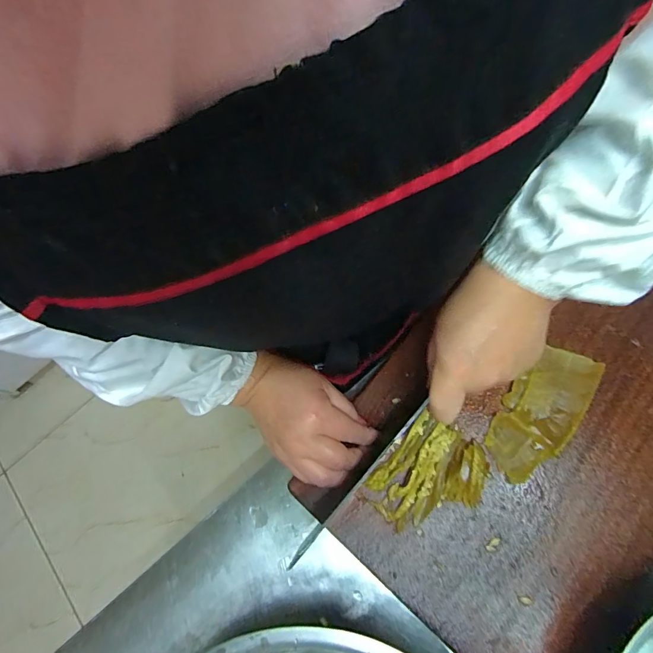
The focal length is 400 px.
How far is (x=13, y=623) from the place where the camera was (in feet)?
3.614

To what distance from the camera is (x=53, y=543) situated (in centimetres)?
115.9

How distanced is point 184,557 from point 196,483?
83.2 centimetres

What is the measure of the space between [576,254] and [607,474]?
23.9 cm

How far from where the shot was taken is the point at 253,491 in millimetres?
422

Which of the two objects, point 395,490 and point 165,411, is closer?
point 395,490

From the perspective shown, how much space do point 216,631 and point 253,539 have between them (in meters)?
0.083

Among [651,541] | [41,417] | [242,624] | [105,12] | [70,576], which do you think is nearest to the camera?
[105,12]

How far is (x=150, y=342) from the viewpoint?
0.975 feet

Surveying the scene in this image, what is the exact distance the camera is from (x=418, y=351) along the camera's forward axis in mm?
408

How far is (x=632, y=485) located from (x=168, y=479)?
3.810 feet

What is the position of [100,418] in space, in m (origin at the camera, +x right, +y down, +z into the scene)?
(-0.720, 0.294, 1.285)

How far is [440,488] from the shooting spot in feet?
1.204

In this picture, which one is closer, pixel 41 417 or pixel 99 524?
pixel 99 524

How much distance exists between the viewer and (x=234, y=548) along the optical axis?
405 millimetres

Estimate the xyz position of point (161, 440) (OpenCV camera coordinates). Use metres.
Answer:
(-0.507, 0.349, 1.239)

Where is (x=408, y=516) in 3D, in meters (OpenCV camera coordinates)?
(0.074, 0.172, 0.365)

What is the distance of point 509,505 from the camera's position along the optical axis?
36.0cm

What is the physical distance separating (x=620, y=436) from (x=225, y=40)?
434mm

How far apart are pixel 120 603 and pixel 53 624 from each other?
3.366ft

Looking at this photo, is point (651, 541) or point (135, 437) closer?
point (651, 541)

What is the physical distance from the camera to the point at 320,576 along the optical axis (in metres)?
0.388

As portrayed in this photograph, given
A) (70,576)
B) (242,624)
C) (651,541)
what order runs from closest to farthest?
(651,541)
(242,624)
(70,576)
